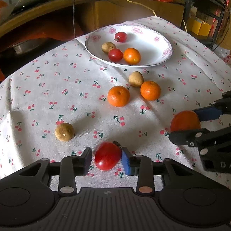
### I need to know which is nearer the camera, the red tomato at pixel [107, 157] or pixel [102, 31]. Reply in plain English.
Comparing the red tomato at pixel [107, 157] with pixel [102, 31], the nearer to the camera is the red tomato at pixel [107, 157].

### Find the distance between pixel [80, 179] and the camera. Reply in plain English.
Pixel [80, 179] sits 14.7 centimeters from the camera.

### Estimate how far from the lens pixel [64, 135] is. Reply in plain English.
The z-distance from the camera to pixel [64, 135] is 15.5 centimeters.

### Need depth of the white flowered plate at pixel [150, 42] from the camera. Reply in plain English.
The distance from the camera to the white flowered plate at pixel [150, 42] is 27.4 centimeters.

